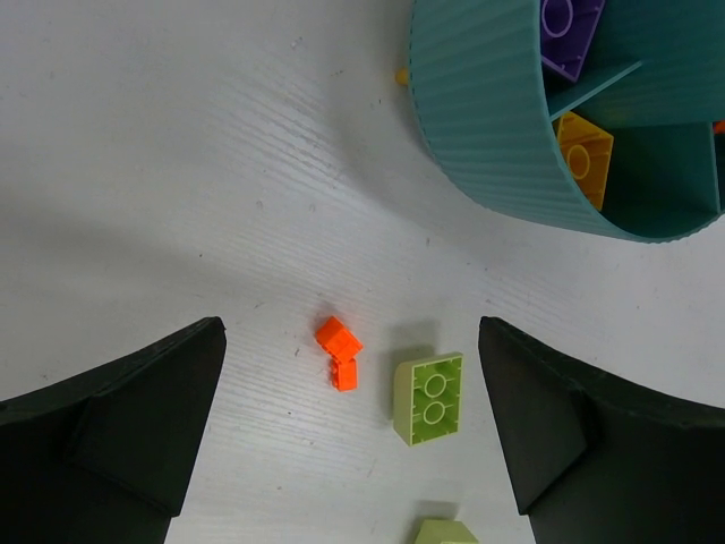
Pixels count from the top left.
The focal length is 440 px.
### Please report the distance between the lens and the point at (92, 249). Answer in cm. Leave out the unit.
17.2

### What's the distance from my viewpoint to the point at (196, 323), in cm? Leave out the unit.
13.6

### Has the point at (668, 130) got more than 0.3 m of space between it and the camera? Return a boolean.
False

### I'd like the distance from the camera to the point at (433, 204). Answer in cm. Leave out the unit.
23.2

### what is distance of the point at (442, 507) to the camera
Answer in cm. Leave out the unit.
28.6

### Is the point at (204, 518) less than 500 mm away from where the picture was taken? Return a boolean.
True

